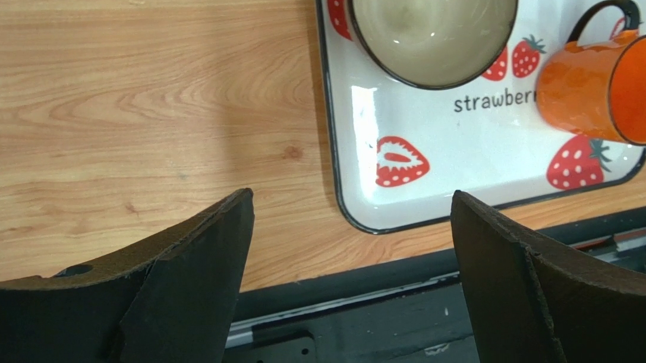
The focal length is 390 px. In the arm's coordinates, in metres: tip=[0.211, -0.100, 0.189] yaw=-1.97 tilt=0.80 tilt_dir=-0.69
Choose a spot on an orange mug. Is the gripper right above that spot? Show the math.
Orange mug: pixel (582, 103)
Going straight down, the gripper lands at: (292, 149)
Gap right in the picture ≈ 0.239 m
Gap up in the picture ≈ 0.041 m
Picture right, in the arm's axes = (cos(yaw), sin(yaw)) = (cos(-1.97), sin(-1.97)) = (-0.389, -0.921)
Picture up, in the arm's axes = (-sin(yaw), cos(yaw)) = (0.921, -0.389)
Move = gap right × picture right + gap up × picture up = 0.239 × (-0.389, -0.921) + 0.041 × (0.921, -0.389) = (-0.055, -0.236) m
Goal = tip + move = (0.211, -0.100) + (-0.055, -0.236) = (0.156, -0.336) m
Distance to move = √((-0.055)² + (-0.236)²) = 0.242 m
Lined up (within 0.02 m)? 0.242 ≥ 0.02, so no
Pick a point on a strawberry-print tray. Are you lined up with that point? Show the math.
Strawberry-print tray: pixel (424, 144)
Going straight down, the gripper lands at: (292, 149)
Gap right in the picture ≈ 0.119 m
Gap up in the picture ≈ 0.003 m
Picture right, in the arm's axes = (cos(yaw), sin(yaw)) = (cos(-1.97), sin(-1.97)) = (-0.389, -0.921)
Picture up, in the arm's axes = (-sin(yaw), cos(yaw)) = (0.921, -0.389)
Move = gap right × picture right + gap up × picture up = 0.119 × (-0.389, -0.921) + 0.003 × (0.921, -0.389) = (-0.044, -0.111) m
Goal = tip + move = (0.211, -0.100) + (-0.044, -0.111) = (0.167, -0.211) m
Distance to move = √((-0.044)² + (-0.111)²) = 0.119 m
Lined up (within 0.02 m)? 0.119 ≥ 0.02, so no
